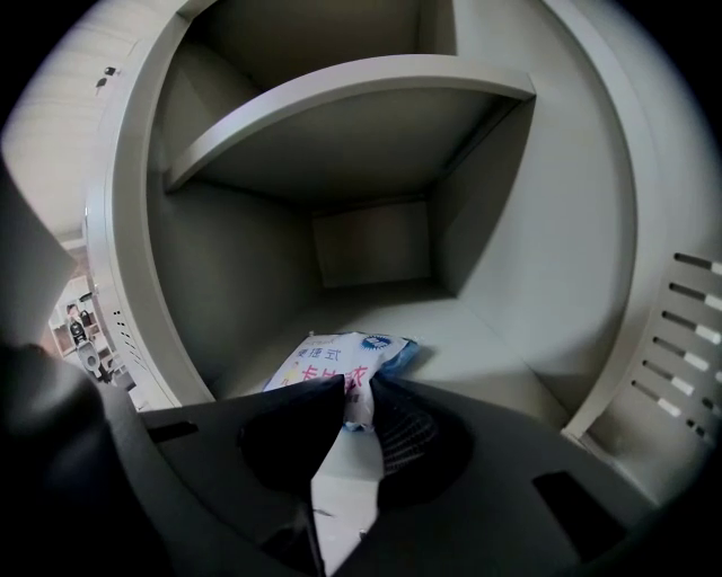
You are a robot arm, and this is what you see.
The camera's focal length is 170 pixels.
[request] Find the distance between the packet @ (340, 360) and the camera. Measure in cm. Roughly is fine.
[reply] The depth is 12 cm.
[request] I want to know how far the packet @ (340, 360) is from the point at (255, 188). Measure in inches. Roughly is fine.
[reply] They're about 10 in apart.
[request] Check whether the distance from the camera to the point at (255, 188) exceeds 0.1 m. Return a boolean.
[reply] True
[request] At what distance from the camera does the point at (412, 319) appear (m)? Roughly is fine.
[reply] 0.23 m or so.
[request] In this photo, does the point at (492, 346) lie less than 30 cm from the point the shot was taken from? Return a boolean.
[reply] True
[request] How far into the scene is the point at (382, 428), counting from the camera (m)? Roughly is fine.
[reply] Close to 0.09 m.
